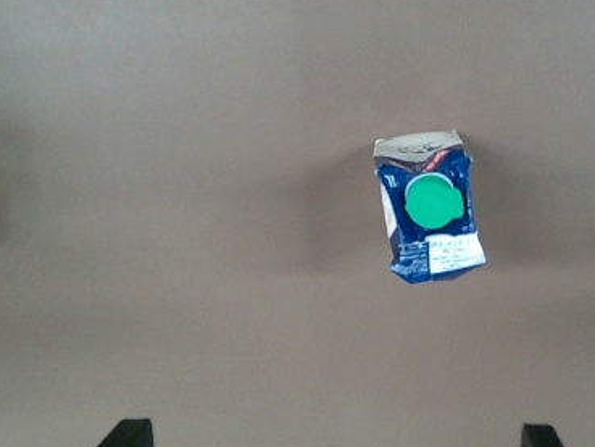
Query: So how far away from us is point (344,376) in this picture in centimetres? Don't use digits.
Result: Sixty-three centimetres.
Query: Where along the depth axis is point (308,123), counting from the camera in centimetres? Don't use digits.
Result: Fifty-seven centimetres.
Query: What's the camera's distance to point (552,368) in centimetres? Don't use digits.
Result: Fifty-nine centimetres.
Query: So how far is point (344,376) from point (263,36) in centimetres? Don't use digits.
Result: Thirty-four centimetres.
